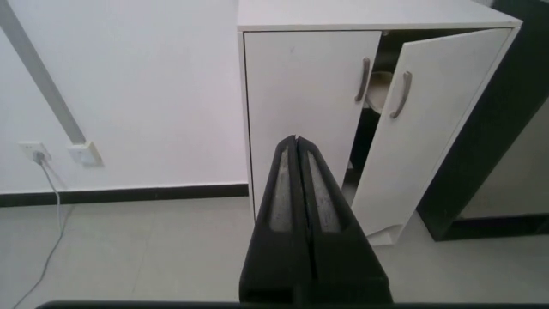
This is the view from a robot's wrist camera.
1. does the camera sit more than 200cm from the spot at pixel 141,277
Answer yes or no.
No
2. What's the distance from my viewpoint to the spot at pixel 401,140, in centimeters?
Approximately 75.3cm
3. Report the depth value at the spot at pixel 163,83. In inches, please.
Approximately 36.3in
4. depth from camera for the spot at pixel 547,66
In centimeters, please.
Approximately 69.0cm
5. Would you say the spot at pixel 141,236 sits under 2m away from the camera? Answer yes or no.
Yes
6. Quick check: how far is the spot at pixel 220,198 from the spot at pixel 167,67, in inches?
Approximately 24.6in
